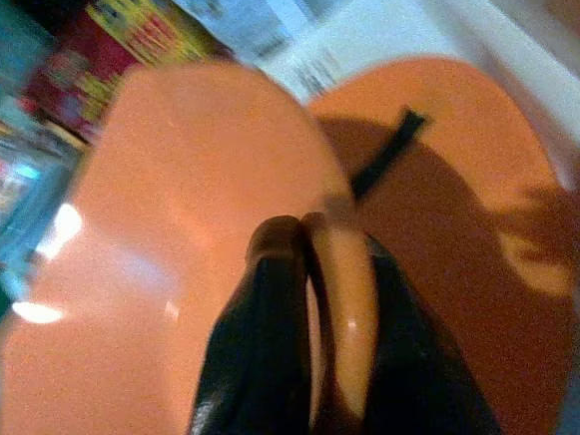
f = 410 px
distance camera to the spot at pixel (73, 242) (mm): 201
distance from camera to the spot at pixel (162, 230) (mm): 197
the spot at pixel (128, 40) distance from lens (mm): 328
